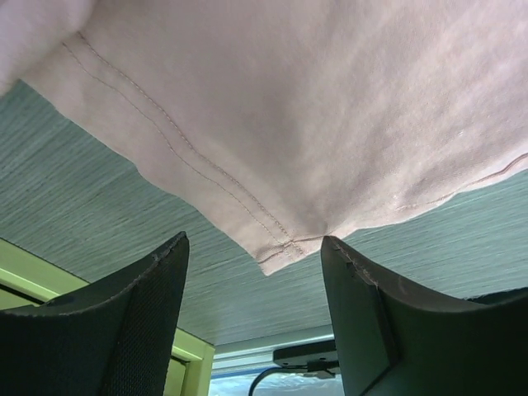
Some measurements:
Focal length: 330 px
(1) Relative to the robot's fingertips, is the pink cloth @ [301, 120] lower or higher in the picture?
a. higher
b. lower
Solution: a.
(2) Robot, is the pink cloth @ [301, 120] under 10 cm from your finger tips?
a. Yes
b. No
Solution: a.
